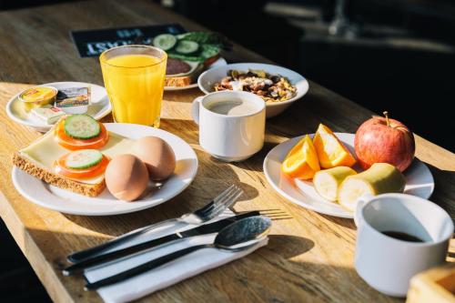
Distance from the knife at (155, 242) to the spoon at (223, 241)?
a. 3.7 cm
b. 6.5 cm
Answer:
b
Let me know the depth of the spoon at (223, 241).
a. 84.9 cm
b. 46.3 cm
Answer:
a
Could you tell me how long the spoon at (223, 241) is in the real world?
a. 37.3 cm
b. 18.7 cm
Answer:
b
